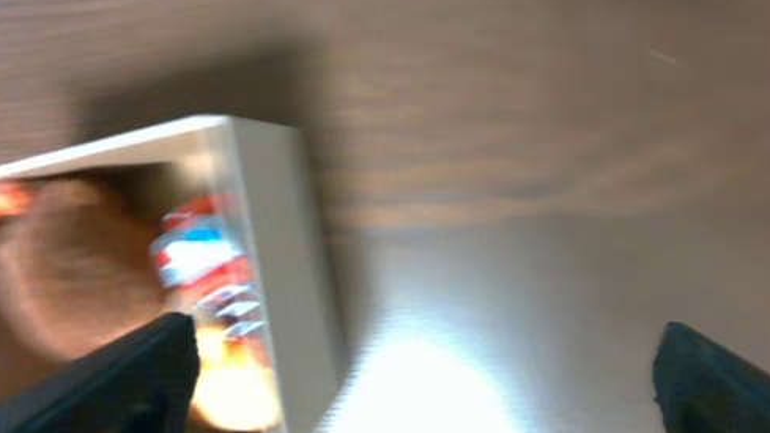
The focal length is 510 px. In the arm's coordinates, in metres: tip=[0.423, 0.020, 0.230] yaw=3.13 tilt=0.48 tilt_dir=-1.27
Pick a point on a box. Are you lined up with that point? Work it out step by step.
Box: at (222, 156)
Spot straight below the gripper: (479, 237)
Gap right in the image ≈ -0.123 m
Gap up in the image ≈ 0.047 m
Image right, in the arm's axes = (cos(yaw), sin(yaw)) = (cos(3.13), sin(3.13)) = (-1.000, 0.012)
Image up, in the arm's axes = (-sin(yaw), cos(yaw)) = (-0.012, -1.000)
Move = gap right × image right + gap up × image up = -0.123 × (-1.000, 0.012) + 0.047 × (-0.012, -1.000) = (0.122, -0.048) m
New position = tip + move = (0.423, 0.020) + (0.122, -0.048) = (0.545, -0.028) m
Distance to move = √(0.122² + (-0.048)²) = 0.131 m
Lined up (within 0.02 m)? 0.131 ≥ 0.02, so no
